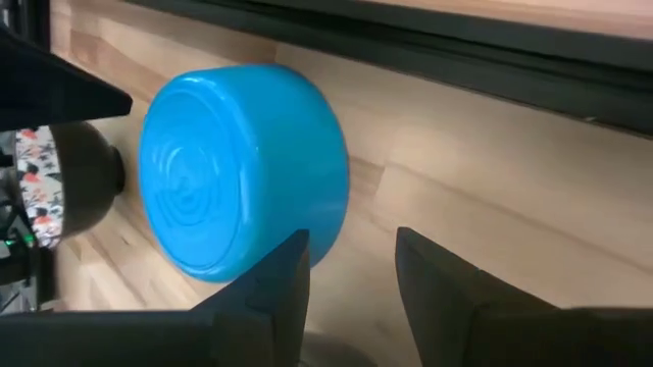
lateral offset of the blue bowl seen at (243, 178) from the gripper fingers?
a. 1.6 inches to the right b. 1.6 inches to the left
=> b.
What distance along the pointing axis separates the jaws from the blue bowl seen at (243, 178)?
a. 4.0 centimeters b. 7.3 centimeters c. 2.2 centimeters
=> c.
